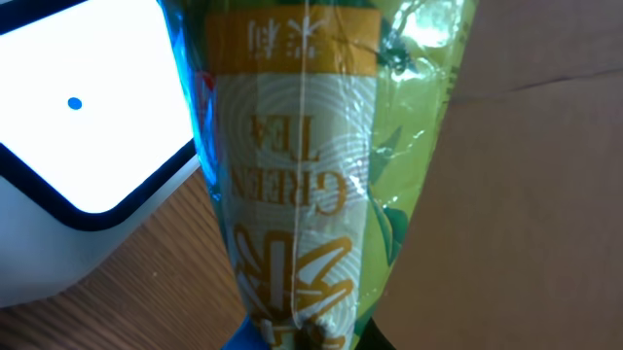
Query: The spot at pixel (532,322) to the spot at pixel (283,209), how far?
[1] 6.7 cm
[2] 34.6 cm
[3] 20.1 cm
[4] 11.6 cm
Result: 2
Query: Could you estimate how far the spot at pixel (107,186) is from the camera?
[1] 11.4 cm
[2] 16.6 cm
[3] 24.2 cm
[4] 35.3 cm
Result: 1
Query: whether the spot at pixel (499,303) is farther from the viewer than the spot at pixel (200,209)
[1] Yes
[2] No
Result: 1
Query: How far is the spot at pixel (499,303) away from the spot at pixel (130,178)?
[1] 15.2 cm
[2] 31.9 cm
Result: 2
